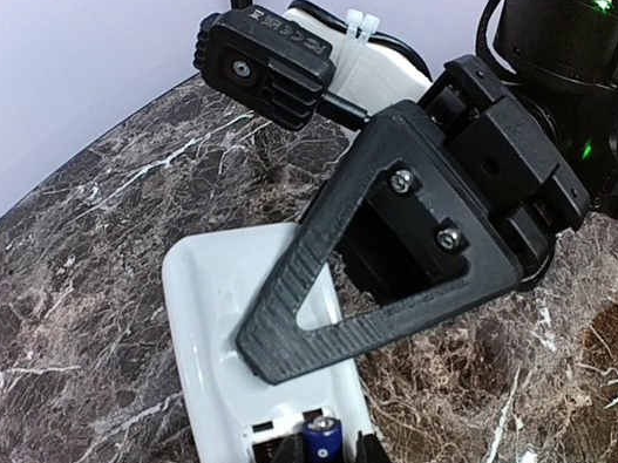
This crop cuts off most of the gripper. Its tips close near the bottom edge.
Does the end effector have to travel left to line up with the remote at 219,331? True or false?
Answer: true
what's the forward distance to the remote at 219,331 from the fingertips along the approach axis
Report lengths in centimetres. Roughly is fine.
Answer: approximately 2 centimetres
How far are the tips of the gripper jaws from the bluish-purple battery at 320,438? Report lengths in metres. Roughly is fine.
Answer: approximately 0.01 metres
